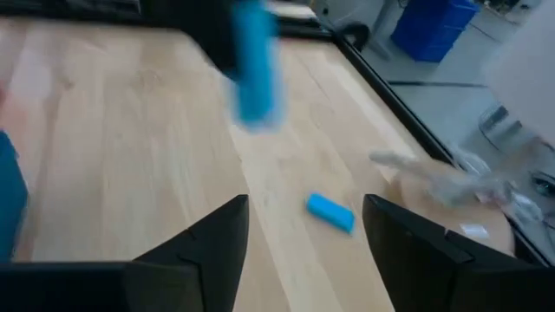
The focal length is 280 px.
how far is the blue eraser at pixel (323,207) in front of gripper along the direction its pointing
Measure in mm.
173 millimetres forward.

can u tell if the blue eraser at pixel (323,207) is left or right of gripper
Right.

